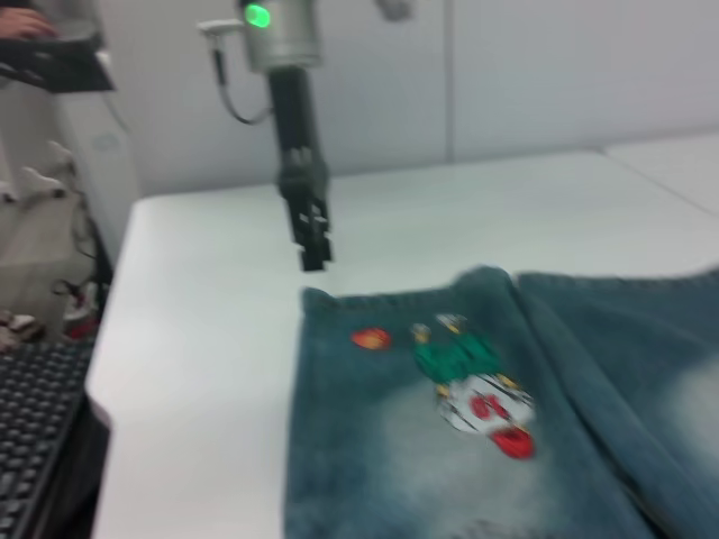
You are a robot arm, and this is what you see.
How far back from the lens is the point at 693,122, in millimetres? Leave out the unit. 917
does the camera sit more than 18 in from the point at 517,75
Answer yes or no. Yes
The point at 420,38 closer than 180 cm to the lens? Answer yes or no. Yes
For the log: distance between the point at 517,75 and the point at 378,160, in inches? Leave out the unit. 7.9
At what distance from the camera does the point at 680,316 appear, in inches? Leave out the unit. 20.2
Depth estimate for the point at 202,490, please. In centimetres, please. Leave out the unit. 39.1
